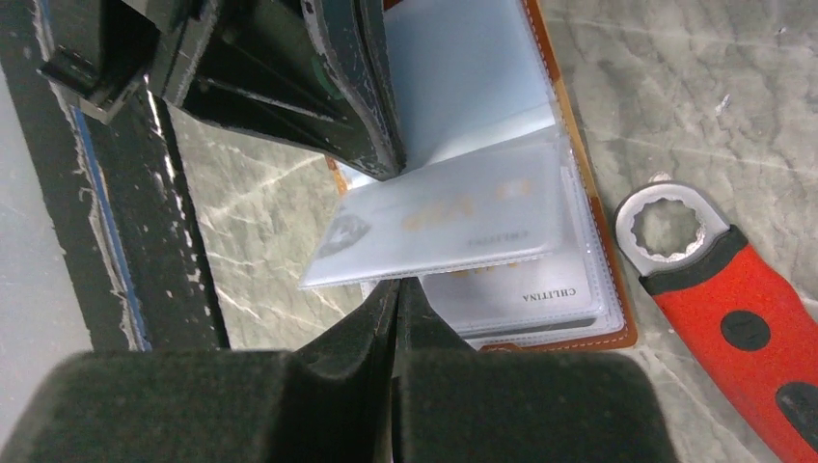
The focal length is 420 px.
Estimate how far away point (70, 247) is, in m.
0.270
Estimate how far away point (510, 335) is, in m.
0.157
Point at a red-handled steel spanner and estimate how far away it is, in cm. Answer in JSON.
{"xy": [745, 327], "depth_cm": 13.2}
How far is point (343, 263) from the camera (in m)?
0.143
